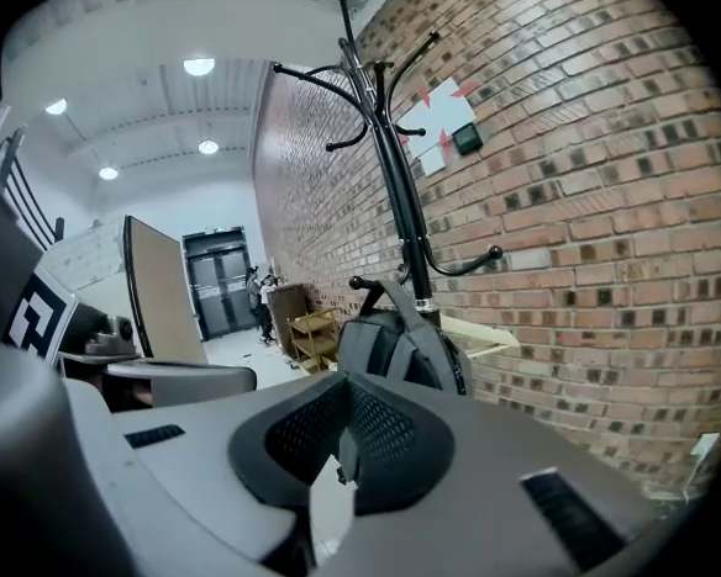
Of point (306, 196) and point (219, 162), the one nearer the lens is point (306, 196).
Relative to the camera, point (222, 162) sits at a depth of 409 centimeters.
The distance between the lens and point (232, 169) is 429 centimeters.
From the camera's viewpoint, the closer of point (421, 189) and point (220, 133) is point (421, 189).
